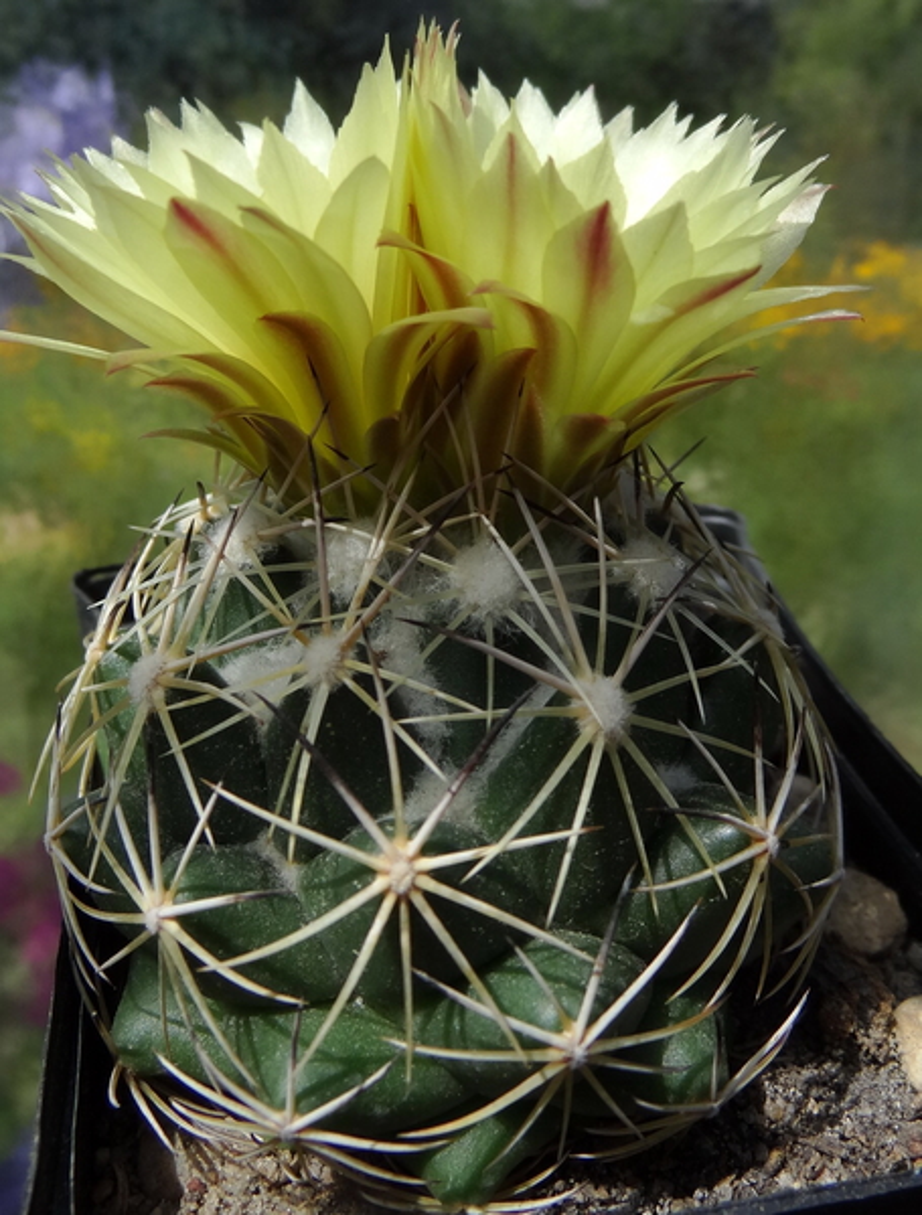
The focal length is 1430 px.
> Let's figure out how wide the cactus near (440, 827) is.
~51 mm
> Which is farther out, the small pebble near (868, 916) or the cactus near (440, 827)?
the small pebble
